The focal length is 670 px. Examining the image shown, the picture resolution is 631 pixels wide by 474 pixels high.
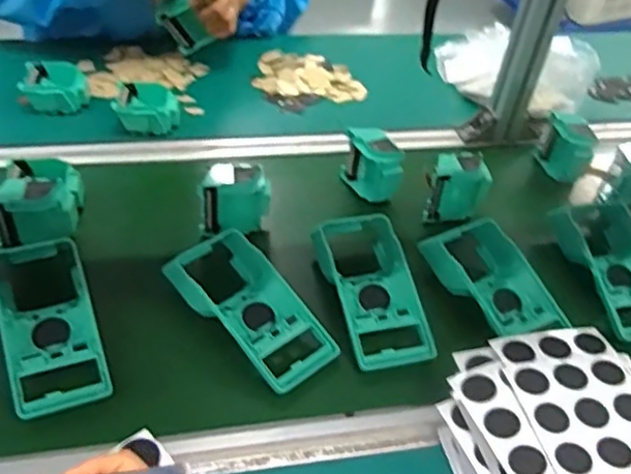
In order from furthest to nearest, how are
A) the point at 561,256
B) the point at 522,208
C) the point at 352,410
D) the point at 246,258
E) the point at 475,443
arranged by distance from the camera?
the point at 522,208
the point at 561,256
the point at 246,258
the point at 352,410
the point at 475,443

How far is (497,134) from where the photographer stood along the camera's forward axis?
95.3 centimetres

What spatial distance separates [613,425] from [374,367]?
215mm

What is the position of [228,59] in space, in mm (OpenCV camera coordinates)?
(-142, -287, 1094)

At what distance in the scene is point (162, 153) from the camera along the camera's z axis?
34.71 inches

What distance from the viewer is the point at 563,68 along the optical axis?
1067 millimetres

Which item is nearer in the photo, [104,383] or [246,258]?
[104,383]

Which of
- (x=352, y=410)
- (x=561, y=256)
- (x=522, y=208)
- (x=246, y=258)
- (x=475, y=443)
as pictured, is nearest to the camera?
(x=475, y=443)

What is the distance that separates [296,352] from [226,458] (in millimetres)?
130

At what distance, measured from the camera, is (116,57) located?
105.8 centimetres

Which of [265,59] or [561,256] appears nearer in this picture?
[561,256]

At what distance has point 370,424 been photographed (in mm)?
597

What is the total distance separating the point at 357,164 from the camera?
860 mm

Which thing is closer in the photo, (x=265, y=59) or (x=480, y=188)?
(x=480, y=188)

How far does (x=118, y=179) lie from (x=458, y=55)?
620 mm

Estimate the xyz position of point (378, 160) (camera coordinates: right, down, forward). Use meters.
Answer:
(0.075, -0.090, 0.804)

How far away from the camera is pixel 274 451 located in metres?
0.564

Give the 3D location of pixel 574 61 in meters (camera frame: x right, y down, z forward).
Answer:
(0.410, -0.277, 1.080)

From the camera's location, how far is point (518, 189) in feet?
3.260

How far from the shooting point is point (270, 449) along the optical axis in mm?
566

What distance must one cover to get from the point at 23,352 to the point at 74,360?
0.155 feet

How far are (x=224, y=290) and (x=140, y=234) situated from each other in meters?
0.199

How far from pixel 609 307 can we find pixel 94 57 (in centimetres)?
84.0
